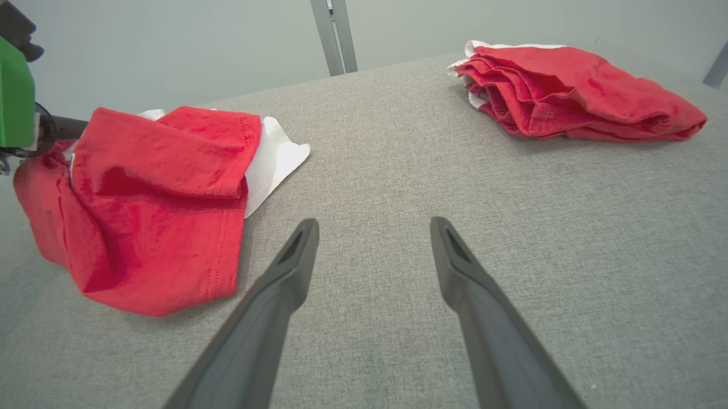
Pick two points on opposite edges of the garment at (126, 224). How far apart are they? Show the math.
Actual size ≈ 13.9 cm
Opposite edges: (113, 306), (143, 118)
Size in the image = √((143 − 113)² + (306 − 118)²) = 190 px
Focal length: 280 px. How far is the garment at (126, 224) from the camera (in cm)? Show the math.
Depth = focal length × actual size ÷ size in the image = 280 × 13.9 ÷ 190 = 20.5 cm
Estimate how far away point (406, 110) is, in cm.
31.2
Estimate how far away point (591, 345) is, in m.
0.150
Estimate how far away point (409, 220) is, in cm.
21.3
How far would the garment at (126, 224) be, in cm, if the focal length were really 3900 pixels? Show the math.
Depth = focal length × actual size ÷ size in the image = 3900 × 13.9 ÷ 190 = 285.3 cm
